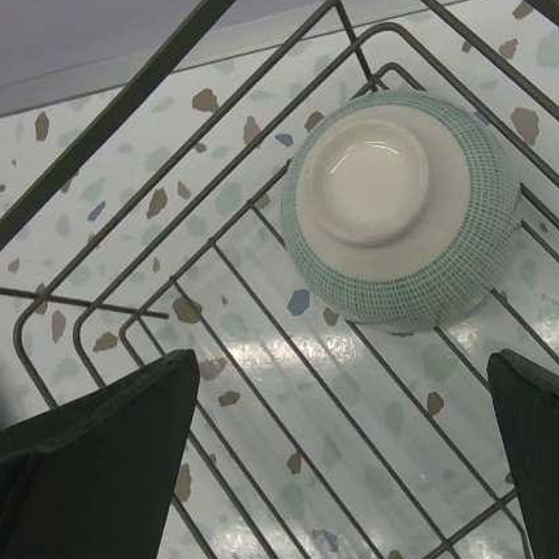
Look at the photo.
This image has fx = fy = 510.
Looking at the picture, what's the actual width of the pale green bowl (cm)? Return JSON.
Answer:
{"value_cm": 9.9}
So how far away from us is the pale green bowl in this picture (cm)? Return JSON.
Answer:
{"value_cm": 20.5}
Depth estimate for the dish rack, please. Give it in cm. Return JSON.
Answer:
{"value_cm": 19.5}
